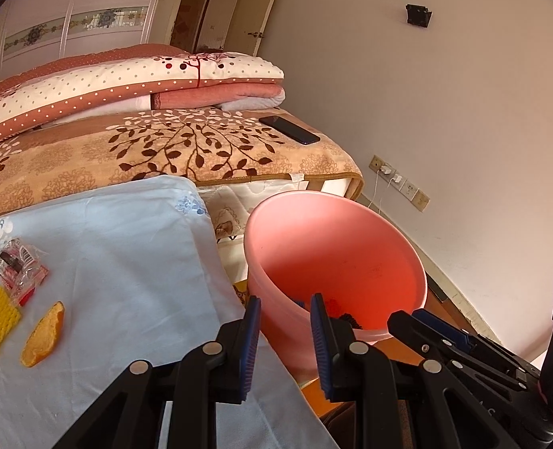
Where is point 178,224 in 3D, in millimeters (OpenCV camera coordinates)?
(-111, -1, 265)

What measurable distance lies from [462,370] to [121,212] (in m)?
0.334

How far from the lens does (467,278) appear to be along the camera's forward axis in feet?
3.149

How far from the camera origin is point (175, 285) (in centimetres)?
21.4

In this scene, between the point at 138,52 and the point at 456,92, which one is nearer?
the point at 456,92

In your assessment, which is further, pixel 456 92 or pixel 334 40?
pixel 334 40

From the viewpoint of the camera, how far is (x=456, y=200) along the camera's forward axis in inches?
38.55

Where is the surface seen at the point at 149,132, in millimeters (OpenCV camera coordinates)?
(-247, -181, 409)

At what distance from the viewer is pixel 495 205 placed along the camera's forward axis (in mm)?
810

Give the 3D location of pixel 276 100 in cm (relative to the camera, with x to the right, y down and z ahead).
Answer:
(-0.3, -37.7, 68.5)

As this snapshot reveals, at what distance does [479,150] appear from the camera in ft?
2.740

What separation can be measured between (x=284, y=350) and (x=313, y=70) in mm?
1924

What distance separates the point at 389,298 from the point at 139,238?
0.327 m

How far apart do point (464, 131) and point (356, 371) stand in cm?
130.0

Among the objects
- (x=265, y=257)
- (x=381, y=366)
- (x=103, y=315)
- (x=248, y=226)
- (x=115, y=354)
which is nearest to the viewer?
(x=381, y=366)

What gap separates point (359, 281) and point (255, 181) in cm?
26.7

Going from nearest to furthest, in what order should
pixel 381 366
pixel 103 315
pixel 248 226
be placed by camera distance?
pixel 381 366
pixel 103 315
pixel 248 226

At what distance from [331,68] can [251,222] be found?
1.694 metres

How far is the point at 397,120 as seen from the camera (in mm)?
1176

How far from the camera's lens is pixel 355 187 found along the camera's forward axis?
2.009ft

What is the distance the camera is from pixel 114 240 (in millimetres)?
232

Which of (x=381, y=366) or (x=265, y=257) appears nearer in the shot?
(x=381, y=366)

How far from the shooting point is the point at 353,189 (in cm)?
62.1
